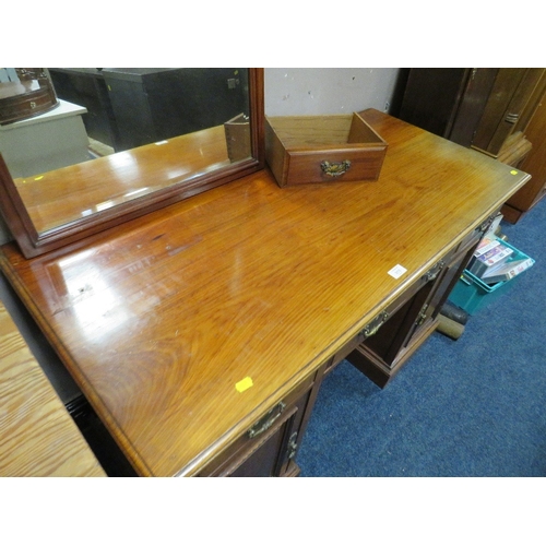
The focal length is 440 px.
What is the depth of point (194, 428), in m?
0.675
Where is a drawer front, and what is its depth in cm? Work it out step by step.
Pixel: (264, 439)
Endpoints: (199, 475), (313, 383)
Size in pixels = sqrt((313 - 199)^2 + (475 - 383)^2) = 146 px
Physical size ≈ 29.2 cm
Distance = focal length * physical size / size in pixels = 440 * 29.2 / 146 = 88.0 cm
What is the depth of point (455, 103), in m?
1.395
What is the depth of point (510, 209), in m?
2.258
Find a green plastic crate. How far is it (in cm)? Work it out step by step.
Pixel: (479, 289)
Endpoints: (455, 305), (527, 257)
Size in pixels = sqrt((527 - 455)^2 + (305 - 257)^2) = 87 px
Physical size ≈ 33.8 cm
Distance = focal length * physical size / size in pixels = 440 * 33.8 / 87 = 170.9 cm
